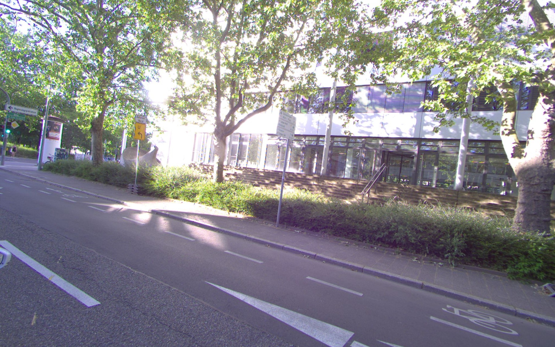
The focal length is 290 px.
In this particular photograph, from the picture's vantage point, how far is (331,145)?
74.1 feet

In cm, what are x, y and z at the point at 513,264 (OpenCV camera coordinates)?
(518, 176, 630)

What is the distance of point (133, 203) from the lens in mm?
10707

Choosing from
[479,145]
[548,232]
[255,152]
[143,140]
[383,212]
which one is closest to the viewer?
[548,232]

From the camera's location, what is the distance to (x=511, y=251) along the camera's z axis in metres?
6.36

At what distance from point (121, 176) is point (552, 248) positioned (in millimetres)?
16172

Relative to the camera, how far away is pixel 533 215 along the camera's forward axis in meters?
6.63

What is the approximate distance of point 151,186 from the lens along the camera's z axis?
506 inches

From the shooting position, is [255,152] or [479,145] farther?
[255,152]

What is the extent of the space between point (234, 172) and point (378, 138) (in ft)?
35.3

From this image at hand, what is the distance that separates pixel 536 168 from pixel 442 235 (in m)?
2.50

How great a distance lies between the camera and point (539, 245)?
6212 millimetres

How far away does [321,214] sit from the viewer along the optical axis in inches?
351

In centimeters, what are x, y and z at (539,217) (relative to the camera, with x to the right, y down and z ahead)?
(601, 79, 657)

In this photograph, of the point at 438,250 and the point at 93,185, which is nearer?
the point at 438,250

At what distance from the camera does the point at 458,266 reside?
6745 millimetres

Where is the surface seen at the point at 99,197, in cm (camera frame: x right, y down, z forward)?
(-733, 65, 1164)

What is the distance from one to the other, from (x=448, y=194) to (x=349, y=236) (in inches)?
344

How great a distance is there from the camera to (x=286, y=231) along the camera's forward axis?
8731mm

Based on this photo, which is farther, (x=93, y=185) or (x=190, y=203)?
(x=93, y=185)

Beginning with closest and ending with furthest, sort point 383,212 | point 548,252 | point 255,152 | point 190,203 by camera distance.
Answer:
point 548,252
point 383,212
point 190,203
point 255,152

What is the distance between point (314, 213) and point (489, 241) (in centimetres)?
448

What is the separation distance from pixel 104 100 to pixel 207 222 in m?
12.9
